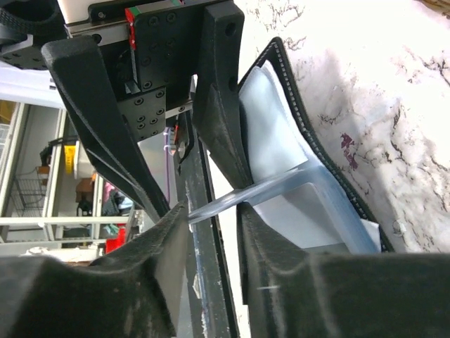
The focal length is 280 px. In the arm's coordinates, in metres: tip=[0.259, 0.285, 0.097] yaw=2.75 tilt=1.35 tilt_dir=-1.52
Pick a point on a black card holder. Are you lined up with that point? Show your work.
Black card holder: pixel (275, 54)
Going straight down, the gripper lands at: (331, 210)
Gap right in the picture: about 0.030 m, after correcting for the viewing angle (in raw pixels, the point is left of the landing spot)
Gap up in the picture: about 0.081 m
Picture right, in the arm's axes = (cos(yaw), sin(yaw)) = (cos(2.75), sin(2.75)) = (-0.924, 0.382)
Picture up, in the arm's axes = (-sin(yaw), cos(yaw)) = (-0.382, -0.924)
Move = gap right * picture right + gap up * picture up = 0.030 * (-0.924, 0.382) + 0.081 * (-0.382, -0.924) = (-0.059, -0.063) m
Target = tip + move = (0.259, 0.285) + (-0.059, -0.063) = (0.200, 0.222) m
Length of the move = sqrt((-0.059)^2 + (-0.063)^2) = 0.086 m
Lined up (within 0.02 m)? 0.086 >= 0.02, so no
